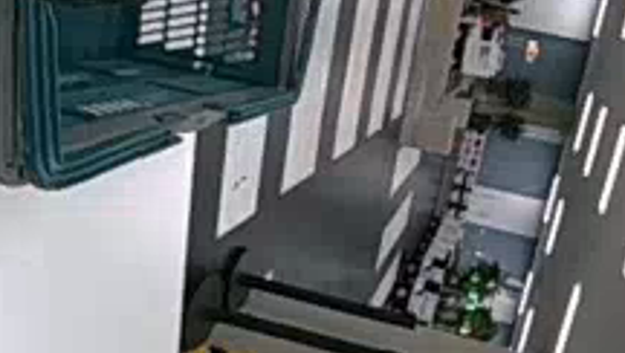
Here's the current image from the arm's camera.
Operator: Less than 0.74 m from the camera: is that where the point at [163, 120] is? True or false?
Robot: True
Operator: From where this photo was taken, how far away is the point at [351, 351]?
Robot: It's roughly 2.48 m from the lens.
Operator: Looking at this photo, what's the depth of the point at [256, 209]?
Robot: The point at [256, 209] sits about 3.12 m away.
Operator: dist the point at [351, 351] to the point at [160, 230]?
Robot: Somewhere around 1.94 m.
Operator: Does the camera see the point at [296, 218] from a shorter distance than the point at [554, 73]? True or false?
Robot: True
Operator: The point at [160, 230] is how far from the camera?
Robot: Around 0.68 m.
